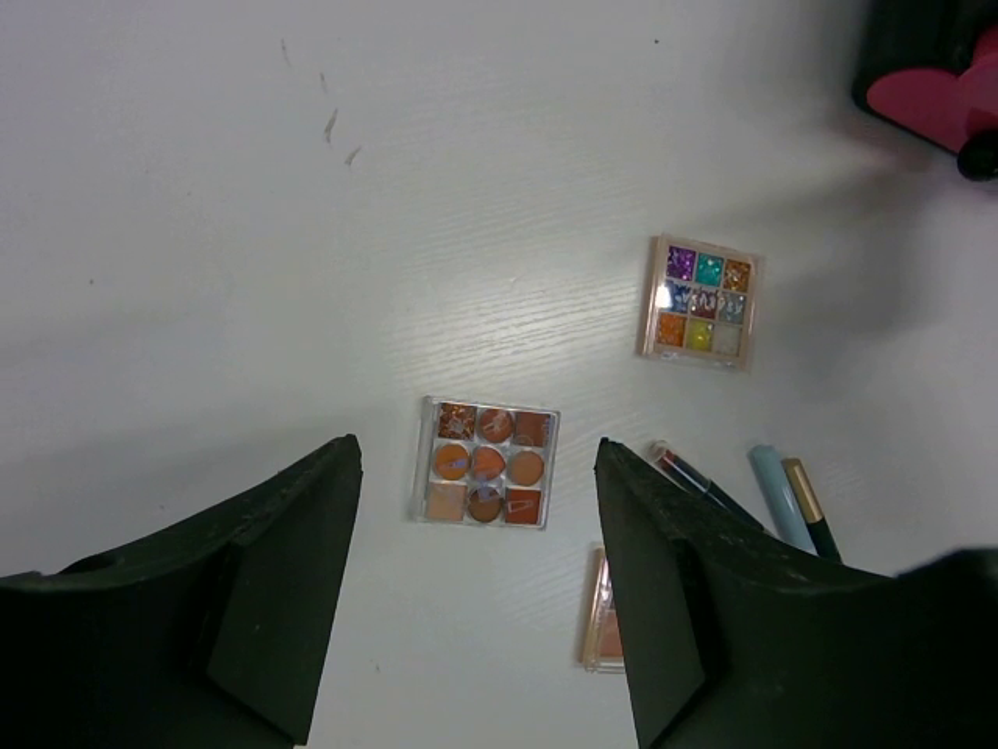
How much is the width of the square peach eyeshadow palette at (487, 453)?
1: 73 millimetres
2: 50 millimetres
3: 34 millimetres
=> 1
What depth does the camera see the square peach eyeshadow palette at (487, 453) at?
1: 324 millimetres
2: 78 millimetres
3: 159 millimetres
=> 1
